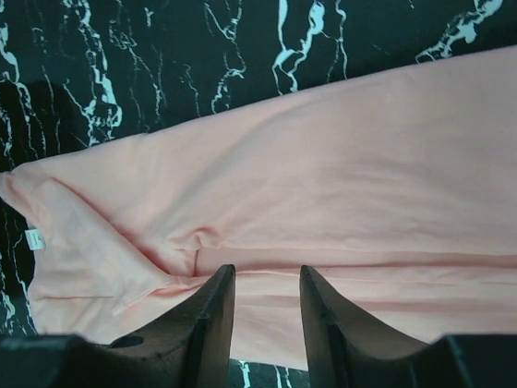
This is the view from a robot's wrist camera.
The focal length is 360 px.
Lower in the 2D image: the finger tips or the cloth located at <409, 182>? The finger tips.
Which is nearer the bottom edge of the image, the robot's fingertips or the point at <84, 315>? The point at <84, 315>.
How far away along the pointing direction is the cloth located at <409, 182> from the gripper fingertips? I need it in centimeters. 9.9 cm.
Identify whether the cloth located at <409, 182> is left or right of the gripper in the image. Right.
